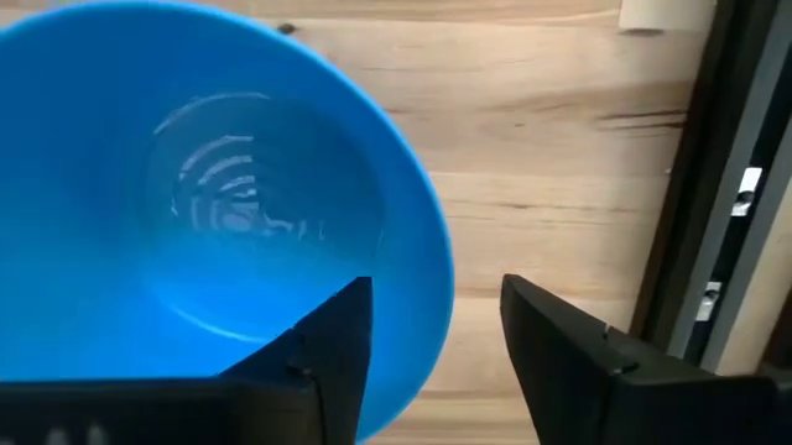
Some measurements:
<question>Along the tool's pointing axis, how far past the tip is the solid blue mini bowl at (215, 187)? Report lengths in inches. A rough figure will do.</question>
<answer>1 inch</answer>
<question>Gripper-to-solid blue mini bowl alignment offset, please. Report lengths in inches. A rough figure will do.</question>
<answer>Left: 3 inches, up: 1 inch</answer>
